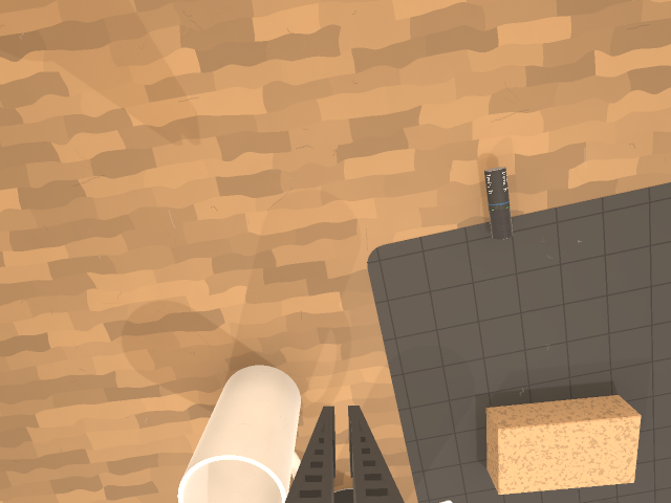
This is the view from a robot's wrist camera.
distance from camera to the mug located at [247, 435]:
10 in.
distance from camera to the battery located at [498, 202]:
11 in.
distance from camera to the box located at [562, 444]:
12 in.
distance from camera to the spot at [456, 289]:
12 in.
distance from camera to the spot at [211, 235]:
12 in.
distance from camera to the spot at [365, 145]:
11 in.
